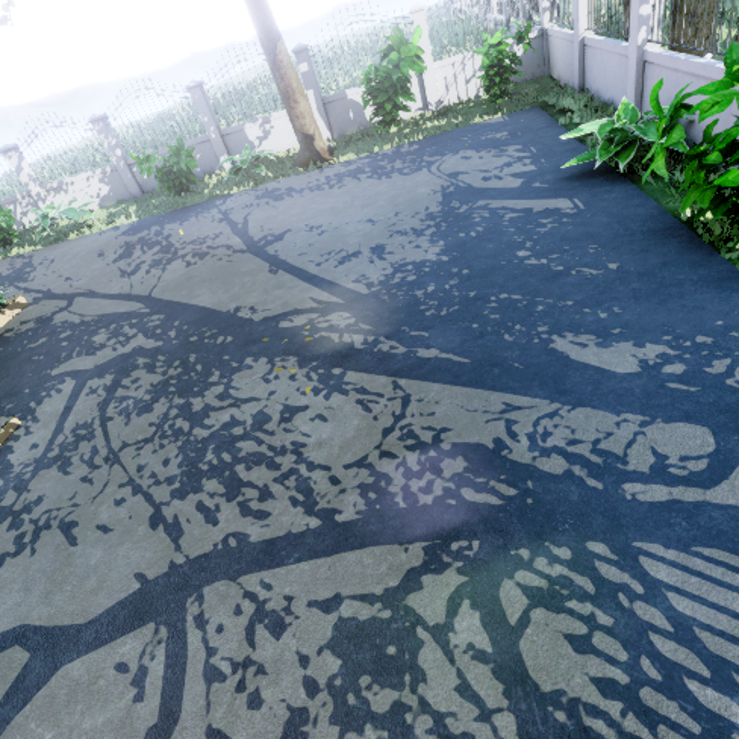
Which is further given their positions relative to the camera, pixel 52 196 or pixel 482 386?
pixel 52 196

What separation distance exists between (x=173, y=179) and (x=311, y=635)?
13.9 metres

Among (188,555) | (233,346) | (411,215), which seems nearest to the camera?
(188,555)

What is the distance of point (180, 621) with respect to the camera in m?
3.33

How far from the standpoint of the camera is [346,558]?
11.1 feet

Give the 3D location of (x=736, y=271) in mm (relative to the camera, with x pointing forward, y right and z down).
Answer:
(4707, 3584, -946)

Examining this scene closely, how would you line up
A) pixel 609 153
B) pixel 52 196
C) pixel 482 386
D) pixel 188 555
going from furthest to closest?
pixel 52 196 > pixel 609 153 > pixel 482 386 > pixel 188 555

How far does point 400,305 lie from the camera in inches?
238

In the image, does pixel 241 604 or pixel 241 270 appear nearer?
pixel 241 604

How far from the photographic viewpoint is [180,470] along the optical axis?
184 inches

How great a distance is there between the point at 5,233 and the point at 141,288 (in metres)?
9.04

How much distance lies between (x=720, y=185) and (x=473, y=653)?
16.5ft

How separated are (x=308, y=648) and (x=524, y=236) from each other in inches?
222

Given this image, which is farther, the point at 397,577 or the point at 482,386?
the point at 482,386

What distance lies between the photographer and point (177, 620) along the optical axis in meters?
3.35

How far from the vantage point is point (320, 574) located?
10.9 ft

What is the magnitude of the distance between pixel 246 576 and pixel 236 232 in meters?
8.51

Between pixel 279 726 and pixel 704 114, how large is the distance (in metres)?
6.73

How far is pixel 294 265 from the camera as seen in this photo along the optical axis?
26.5ft

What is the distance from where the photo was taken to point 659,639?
8.02 feet

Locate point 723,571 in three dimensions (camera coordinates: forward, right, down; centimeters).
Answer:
(262, 197, 113)

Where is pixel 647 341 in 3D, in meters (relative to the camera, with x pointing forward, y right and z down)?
(4.27, 2.47, -0.24)

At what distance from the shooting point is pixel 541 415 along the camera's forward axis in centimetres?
392
